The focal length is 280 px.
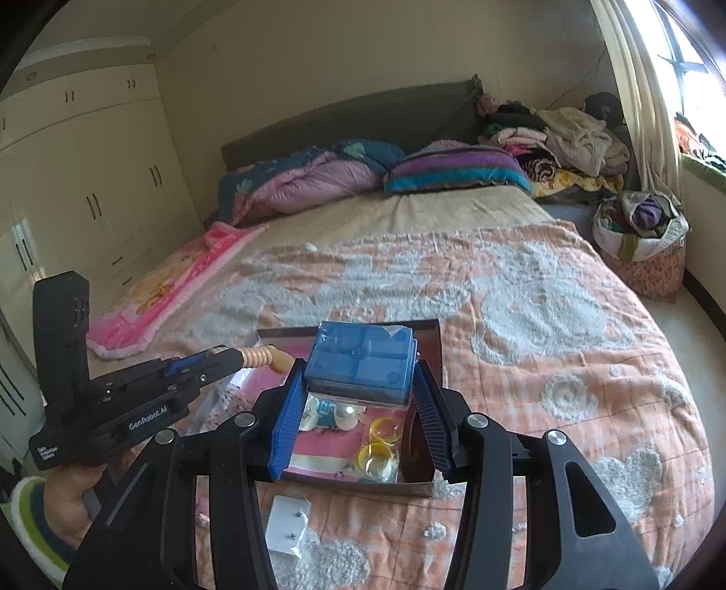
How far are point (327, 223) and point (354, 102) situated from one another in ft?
4.56

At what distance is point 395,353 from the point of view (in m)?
0.10

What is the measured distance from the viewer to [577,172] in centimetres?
106.1

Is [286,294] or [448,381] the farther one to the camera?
[286,294]

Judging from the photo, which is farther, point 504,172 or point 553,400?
point 504,172

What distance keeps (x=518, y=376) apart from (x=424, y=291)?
0.24 meters

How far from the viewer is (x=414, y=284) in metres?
0.52

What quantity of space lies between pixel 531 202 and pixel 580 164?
2.458 feet

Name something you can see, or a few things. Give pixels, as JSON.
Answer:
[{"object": "box", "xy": [424, 347]}, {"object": "blue clear plastic case", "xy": [361, 359]}, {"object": "full bag", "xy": [638, 241]}]

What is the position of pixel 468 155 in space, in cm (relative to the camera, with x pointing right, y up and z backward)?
(45.0, 59.4, -99.4)

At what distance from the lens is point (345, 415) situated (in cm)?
27.5

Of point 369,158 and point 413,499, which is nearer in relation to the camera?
point 413,499

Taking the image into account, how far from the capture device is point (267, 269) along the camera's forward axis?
732 millimetres

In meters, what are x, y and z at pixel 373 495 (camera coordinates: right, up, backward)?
(0.012, -0.189, -0.218)

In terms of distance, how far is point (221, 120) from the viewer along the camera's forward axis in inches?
77.45

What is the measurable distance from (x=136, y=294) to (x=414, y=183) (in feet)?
4.41

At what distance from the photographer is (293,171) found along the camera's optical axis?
1255 millimetres

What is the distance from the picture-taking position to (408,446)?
238mm
